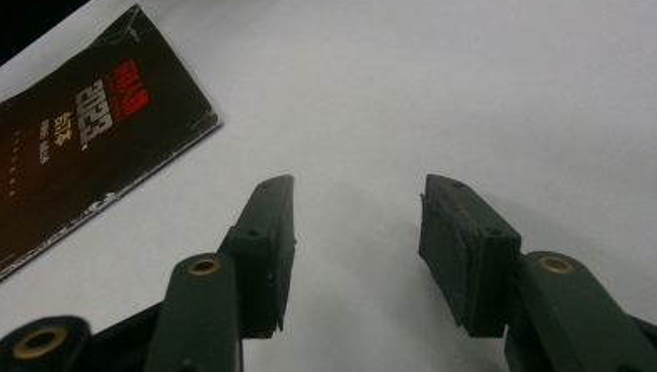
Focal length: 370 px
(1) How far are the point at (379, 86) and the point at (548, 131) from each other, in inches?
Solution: 2.9 in
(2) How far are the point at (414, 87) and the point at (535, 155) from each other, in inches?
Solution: 2.3 in
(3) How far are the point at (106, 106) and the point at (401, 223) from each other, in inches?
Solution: 8.8 in
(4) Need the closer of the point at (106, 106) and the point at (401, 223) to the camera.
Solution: the point at (401, 223)
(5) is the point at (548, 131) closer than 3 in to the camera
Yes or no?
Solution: no
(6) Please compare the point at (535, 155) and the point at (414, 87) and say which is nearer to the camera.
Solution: the point at (535, 155)
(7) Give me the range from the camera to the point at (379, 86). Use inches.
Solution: 6.7 in
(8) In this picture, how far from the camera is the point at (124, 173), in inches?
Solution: 7.6 in
